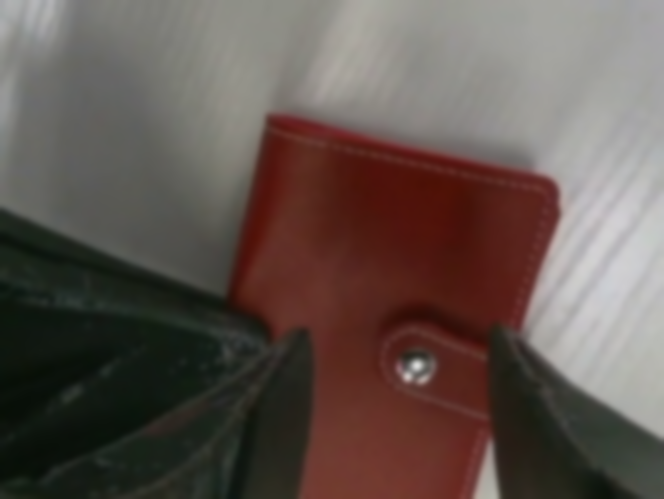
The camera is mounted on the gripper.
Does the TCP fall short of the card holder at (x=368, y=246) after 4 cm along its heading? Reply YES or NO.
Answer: NO
